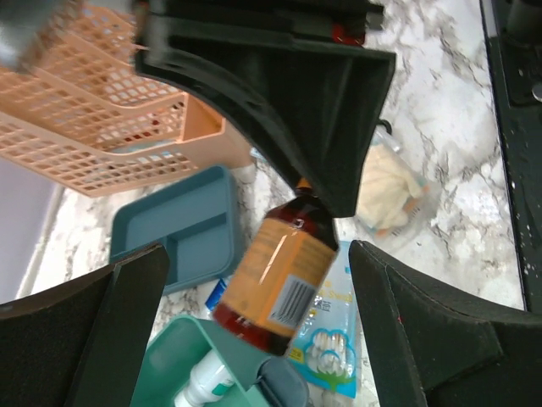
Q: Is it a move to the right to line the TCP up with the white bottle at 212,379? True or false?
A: false
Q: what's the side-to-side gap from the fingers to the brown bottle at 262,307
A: 0.2cm to the right, approximately.
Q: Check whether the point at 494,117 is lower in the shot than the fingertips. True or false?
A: False.
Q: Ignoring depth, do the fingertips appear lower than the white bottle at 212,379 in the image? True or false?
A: False.
